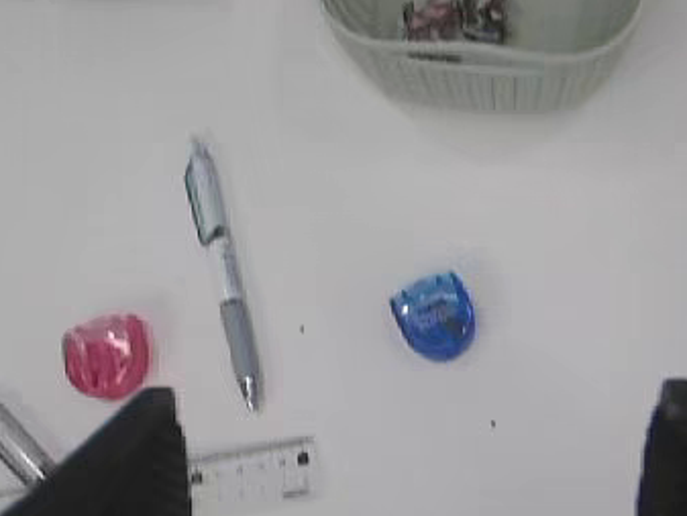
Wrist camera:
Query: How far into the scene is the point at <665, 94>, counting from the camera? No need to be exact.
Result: 50 centimetres
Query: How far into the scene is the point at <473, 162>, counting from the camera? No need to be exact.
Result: 51 centimetres
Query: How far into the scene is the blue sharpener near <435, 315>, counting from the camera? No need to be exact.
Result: 47 centimetres
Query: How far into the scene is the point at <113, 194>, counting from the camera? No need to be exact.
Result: 54 centimetres
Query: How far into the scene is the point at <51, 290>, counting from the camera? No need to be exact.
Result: 53 centimetres
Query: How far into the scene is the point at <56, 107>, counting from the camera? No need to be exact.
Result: 56 centimetres
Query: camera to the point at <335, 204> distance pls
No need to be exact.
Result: 52 centimetres
